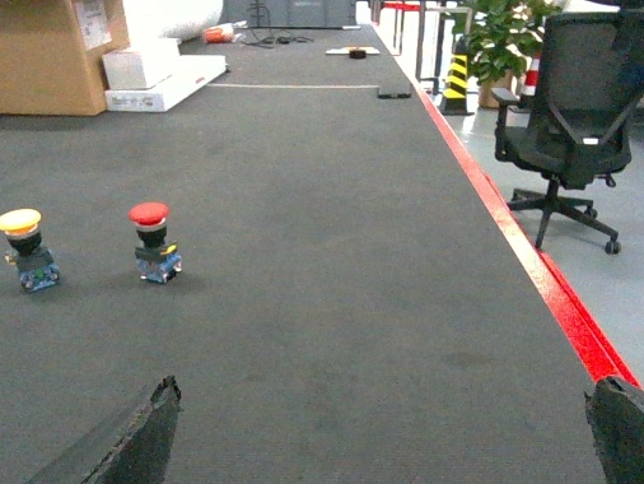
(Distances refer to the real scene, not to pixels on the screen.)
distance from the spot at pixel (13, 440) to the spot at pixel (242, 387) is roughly 16.6 cm
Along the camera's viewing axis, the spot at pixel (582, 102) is 203.9 cm out.
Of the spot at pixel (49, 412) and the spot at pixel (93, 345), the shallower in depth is the spot at pixel (49, 412).
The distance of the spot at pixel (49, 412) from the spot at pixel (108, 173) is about 55.6 cm.
